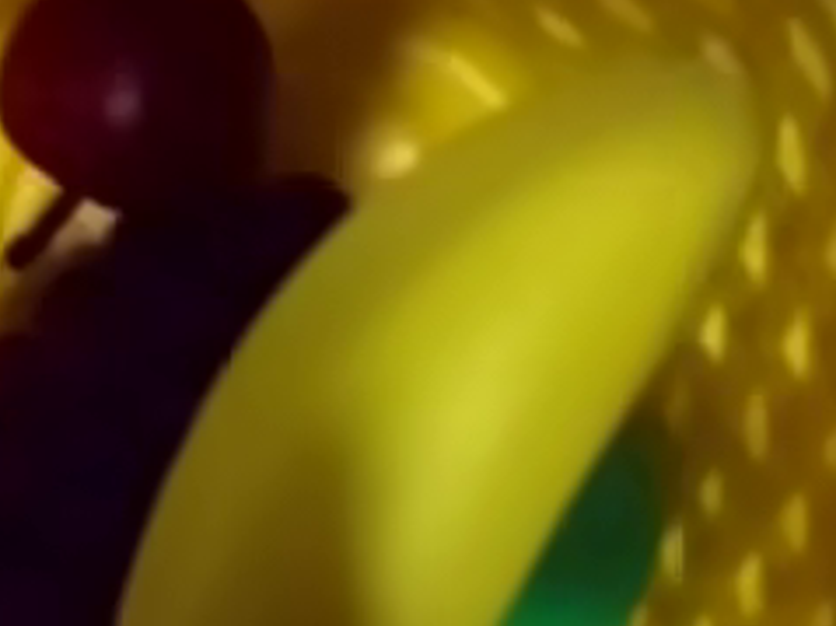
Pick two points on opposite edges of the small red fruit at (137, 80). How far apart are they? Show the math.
Physical size: about 4.5 cm
Edges: (5, 130), (261, 34)
Apparent size = sqrt((261 - 5)^2 + (130 - 34)^2) = 273 px
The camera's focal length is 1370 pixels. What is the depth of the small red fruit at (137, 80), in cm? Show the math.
Distance = focal length * physical size / apparent size = 1370 * 4.5 / 273 = 22.6 cm
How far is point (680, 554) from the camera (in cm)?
24.4
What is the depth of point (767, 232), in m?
0.21
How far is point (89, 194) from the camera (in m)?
0.22
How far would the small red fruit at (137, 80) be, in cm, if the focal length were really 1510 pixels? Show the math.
Distance = focal length * physical size / apparent size = 1510 * 4.5 / 273 = 24.9 cm
